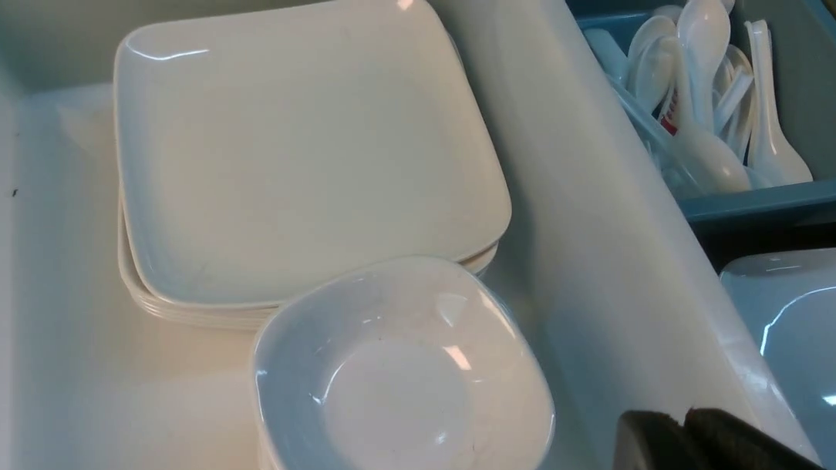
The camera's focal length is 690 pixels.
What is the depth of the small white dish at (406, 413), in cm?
31.3
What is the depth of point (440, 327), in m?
0.342
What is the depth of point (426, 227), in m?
0.437
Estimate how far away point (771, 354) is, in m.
0.464
